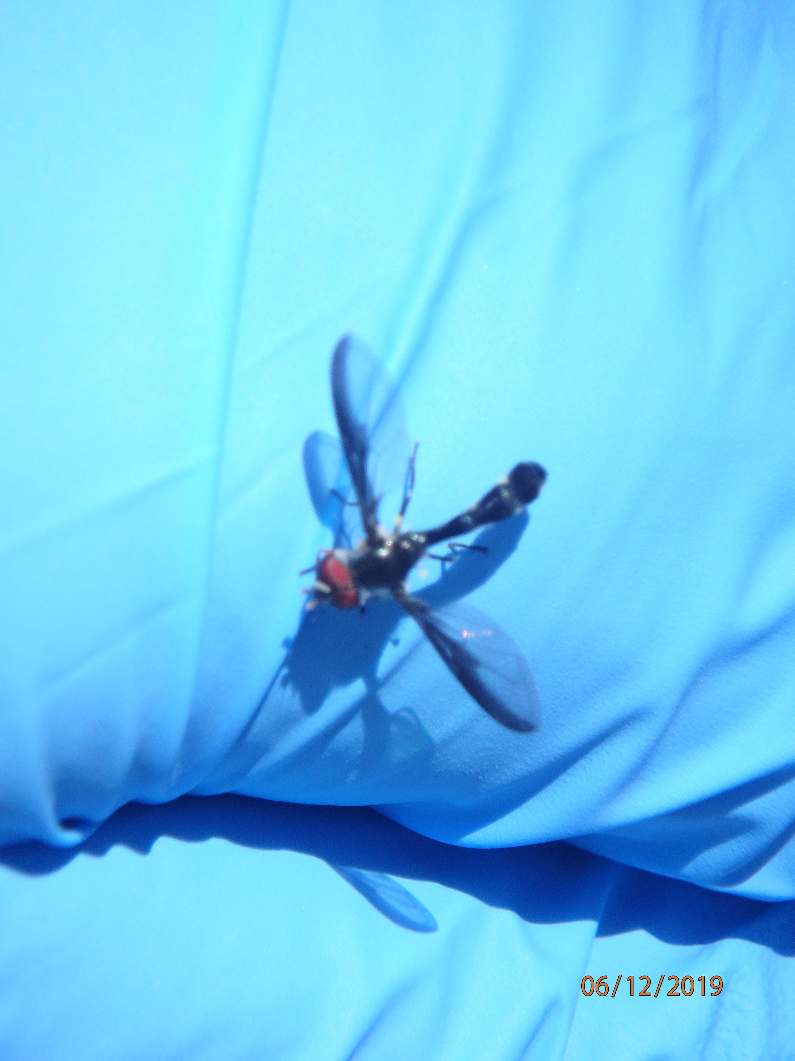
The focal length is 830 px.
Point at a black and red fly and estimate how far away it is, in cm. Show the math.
Position in the image: (403, 548)
Endpoints: (336, 348), (508, 727)
Apparent size = sqrt((508 - 336)^2 + (727 - 348)^2) = 416 px
Actual size: about 2.0 cm
Depth = focal length * actual size / apparent size = 830 * 2.0 / 416 = 4.0 cm
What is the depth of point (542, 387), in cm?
3.9
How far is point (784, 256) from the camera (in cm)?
4.1
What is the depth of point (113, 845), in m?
0.042
